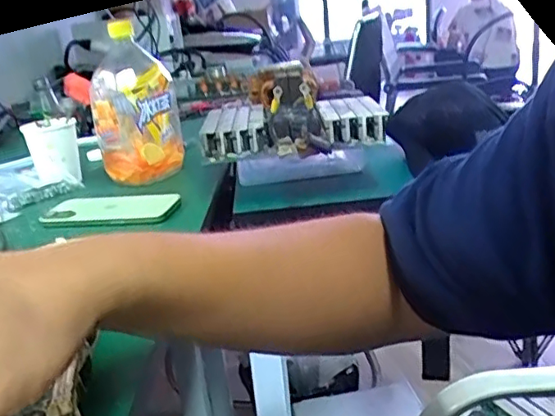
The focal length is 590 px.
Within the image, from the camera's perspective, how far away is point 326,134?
63.5 cm

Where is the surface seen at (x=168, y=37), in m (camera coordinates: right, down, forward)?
(-0.411, -0.644, 2.204)

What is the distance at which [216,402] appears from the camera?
1139mm

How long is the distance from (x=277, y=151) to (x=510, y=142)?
341 mm

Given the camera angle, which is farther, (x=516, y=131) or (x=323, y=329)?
(x=323, y=329)

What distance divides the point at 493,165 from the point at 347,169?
474 millimetres

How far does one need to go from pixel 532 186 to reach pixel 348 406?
0.885 meters

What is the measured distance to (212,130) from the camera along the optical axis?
2.147ft

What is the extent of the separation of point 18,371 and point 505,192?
245 mm

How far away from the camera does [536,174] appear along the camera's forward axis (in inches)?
11.51

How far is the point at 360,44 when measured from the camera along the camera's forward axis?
1234mm

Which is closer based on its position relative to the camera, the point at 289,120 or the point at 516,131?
the point at 516,131

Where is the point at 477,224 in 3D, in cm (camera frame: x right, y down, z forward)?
(11.1, 0.9, 32.4)

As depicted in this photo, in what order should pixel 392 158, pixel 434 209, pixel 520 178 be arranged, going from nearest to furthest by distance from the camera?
pixel 520 178, pixel 434 209, pixel 392 158

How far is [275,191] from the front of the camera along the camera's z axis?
0.733 meters

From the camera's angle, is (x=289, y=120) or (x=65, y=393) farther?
(x=289, y=120)

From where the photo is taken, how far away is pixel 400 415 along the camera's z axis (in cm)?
107.2

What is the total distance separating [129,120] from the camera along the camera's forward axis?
2.680 feet

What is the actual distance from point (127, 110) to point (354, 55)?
0.571 metres

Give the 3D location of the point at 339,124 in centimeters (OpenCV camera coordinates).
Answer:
(6.8, -9.2, 64.0)

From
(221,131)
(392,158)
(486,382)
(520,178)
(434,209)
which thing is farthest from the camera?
(392,158)

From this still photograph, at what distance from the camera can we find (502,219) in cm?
31.1

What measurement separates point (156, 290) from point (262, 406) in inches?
22.30
